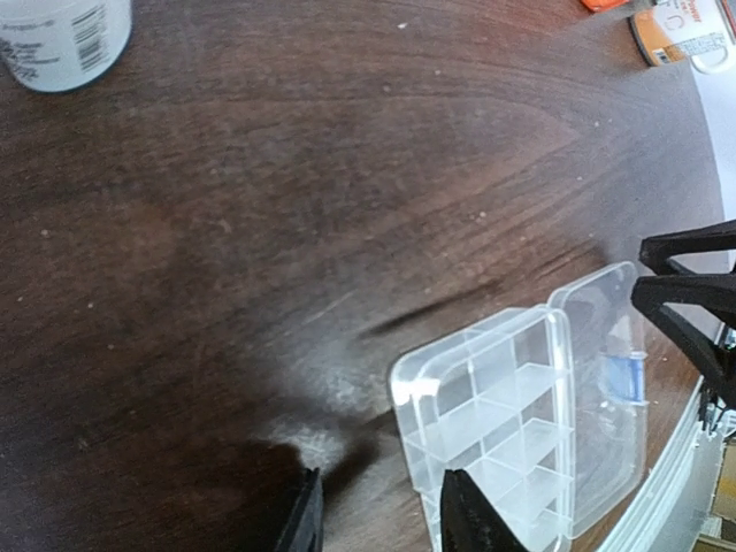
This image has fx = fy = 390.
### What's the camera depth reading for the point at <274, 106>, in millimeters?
About 89mm.

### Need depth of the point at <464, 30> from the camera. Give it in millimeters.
About 125mm.

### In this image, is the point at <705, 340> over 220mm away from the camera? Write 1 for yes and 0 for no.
0

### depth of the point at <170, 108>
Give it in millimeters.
About 76mm.

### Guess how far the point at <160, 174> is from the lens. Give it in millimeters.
About 76mm.

